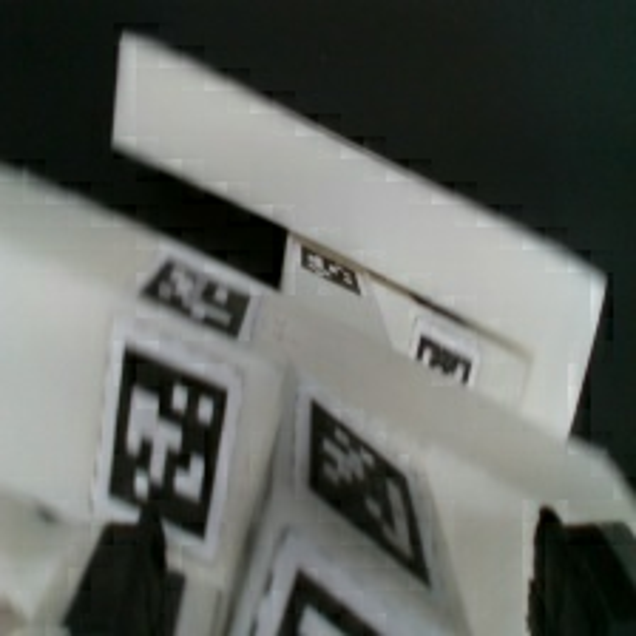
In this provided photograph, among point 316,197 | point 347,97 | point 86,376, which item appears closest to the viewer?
point 86,376

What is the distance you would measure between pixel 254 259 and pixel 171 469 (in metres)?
0.098

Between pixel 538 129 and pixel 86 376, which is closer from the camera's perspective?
pixel 86 376

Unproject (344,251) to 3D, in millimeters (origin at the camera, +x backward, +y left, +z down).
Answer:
(-155, -8, -12)

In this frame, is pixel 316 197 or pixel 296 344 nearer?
pixel 296 344

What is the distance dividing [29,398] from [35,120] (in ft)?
0.370

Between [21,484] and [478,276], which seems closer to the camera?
[21,484]

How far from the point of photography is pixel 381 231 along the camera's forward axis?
155mm

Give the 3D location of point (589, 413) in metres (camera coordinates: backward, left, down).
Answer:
(-0.198, -0.117, 0.025)

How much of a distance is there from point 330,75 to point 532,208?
0.285ft

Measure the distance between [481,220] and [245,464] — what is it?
103 mm

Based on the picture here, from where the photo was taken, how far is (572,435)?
0.199 m

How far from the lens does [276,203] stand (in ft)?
0.497

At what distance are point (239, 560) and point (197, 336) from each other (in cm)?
2.8

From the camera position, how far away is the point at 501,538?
0.321 feet

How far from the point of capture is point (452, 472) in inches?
3.71

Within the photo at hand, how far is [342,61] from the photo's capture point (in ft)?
0.561

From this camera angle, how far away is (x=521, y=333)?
0.163 m

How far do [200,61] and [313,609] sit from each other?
14.0 centimetres

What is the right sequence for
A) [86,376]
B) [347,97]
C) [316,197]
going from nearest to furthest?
[86,376] < [316,197] < [347,97]

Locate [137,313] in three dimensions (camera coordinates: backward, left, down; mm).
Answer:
(-84, 35, 0)

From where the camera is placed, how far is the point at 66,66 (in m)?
0.168

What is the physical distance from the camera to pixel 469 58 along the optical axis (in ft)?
0.565
